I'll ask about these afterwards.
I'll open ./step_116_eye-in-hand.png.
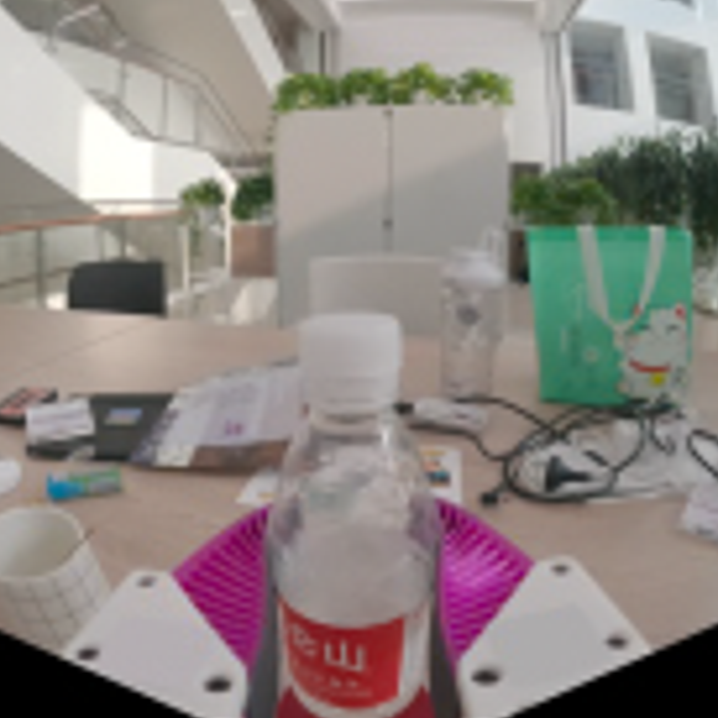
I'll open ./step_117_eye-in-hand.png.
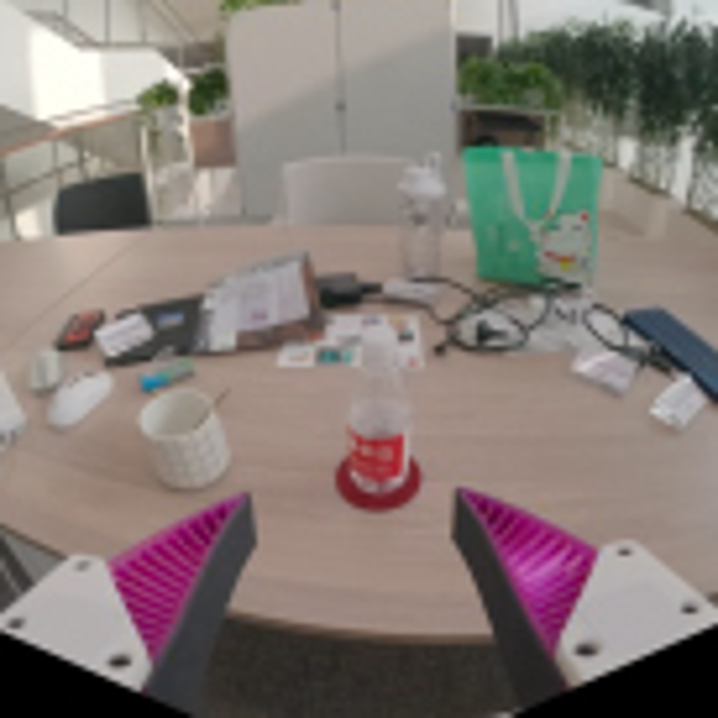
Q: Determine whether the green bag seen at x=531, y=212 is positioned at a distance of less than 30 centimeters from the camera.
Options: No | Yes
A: No
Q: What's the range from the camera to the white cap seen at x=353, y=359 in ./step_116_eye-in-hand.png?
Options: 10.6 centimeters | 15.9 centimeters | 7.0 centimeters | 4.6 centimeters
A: 10.6 centimeters
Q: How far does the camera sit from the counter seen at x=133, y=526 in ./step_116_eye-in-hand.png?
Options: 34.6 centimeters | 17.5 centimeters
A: 34.6 centimeters
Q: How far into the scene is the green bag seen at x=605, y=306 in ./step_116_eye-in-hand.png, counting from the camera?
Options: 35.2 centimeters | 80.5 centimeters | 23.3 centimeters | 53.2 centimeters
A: 53.2 centimeters
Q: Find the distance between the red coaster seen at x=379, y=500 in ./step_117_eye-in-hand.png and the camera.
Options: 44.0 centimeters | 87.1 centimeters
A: 44.0 centimeters
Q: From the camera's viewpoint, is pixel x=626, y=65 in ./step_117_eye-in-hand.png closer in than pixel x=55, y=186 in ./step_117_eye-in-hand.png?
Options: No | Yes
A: Yes
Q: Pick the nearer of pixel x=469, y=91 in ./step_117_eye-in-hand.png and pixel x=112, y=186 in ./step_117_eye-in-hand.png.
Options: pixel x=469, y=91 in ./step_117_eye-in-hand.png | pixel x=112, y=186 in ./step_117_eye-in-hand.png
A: pixel x=112, y=186 in ./step_117_eye-in-hand.png
